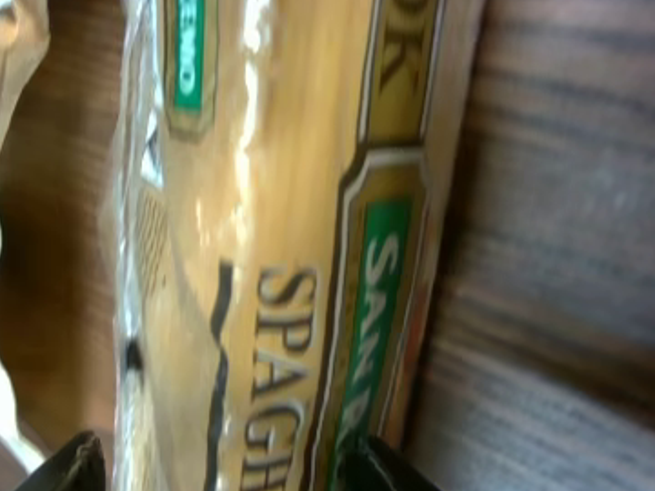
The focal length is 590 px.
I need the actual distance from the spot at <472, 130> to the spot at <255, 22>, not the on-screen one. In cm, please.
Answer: 5.7 centimeters
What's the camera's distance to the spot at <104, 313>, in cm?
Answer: 17.7 centimeters
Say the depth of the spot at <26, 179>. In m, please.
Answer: 0.187 meters
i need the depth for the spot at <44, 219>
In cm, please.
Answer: 18.5 centimeters
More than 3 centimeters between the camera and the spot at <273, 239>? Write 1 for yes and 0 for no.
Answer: 1
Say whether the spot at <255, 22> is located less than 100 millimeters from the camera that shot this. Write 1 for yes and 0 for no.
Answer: 1
